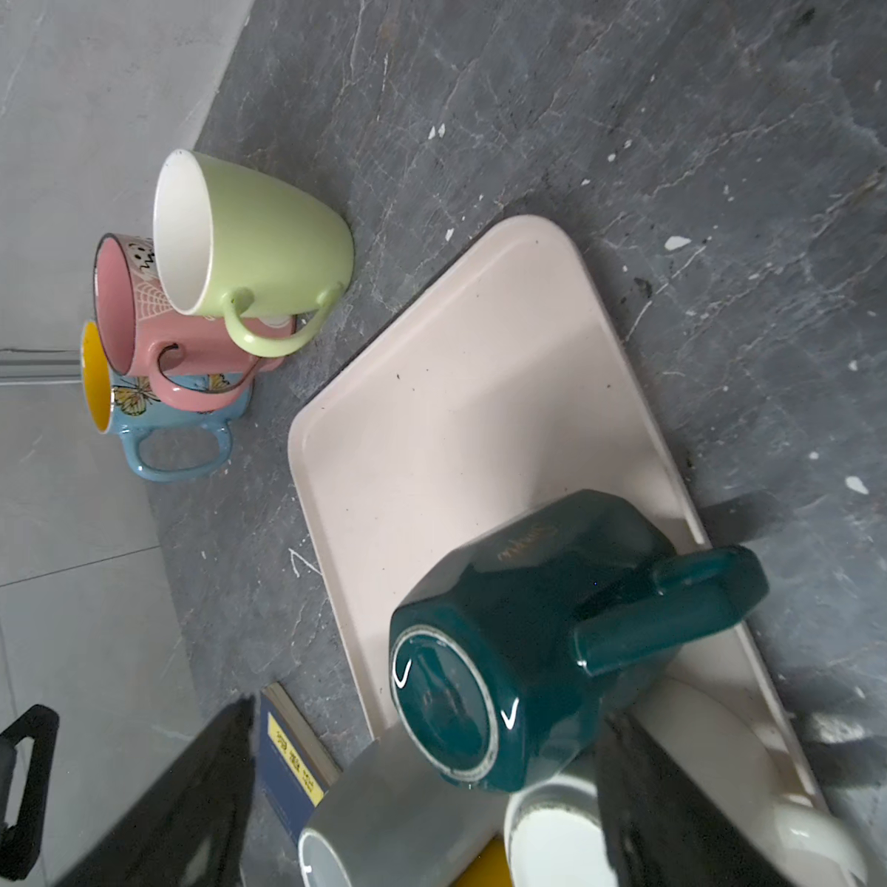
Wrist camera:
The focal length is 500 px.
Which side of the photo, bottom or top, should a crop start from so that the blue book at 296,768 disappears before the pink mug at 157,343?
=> bottom
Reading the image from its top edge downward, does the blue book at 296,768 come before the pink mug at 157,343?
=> no
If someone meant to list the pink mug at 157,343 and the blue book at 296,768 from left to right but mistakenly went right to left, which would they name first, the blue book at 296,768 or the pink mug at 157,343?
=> the blue book
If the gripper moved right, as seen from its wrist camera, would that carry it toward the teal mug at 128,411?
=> no
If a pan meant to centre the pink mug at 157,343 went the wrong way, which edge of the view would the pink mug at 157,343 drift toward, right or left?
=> left
